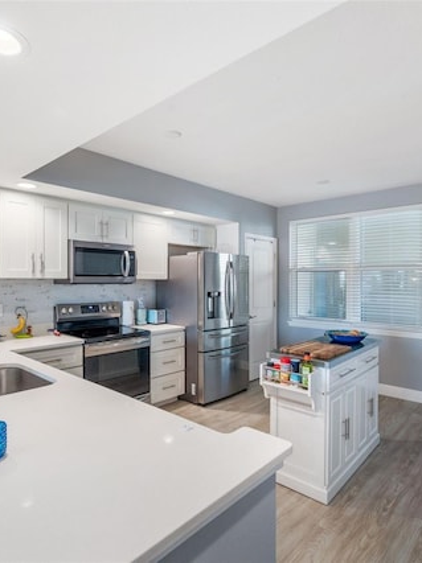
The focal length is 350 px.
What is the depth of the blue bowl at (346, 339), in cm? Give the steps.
Edge pixels: (325, 335), (366, 336)
Real size ≈ 32.7 cm
Size in the image = √((366 − 325)² + (336 − 335)²) = 41 px
Distance = focal length × real size ÷ size in the image = 350 × 32.7 ÷ 41 = 279.1 cm
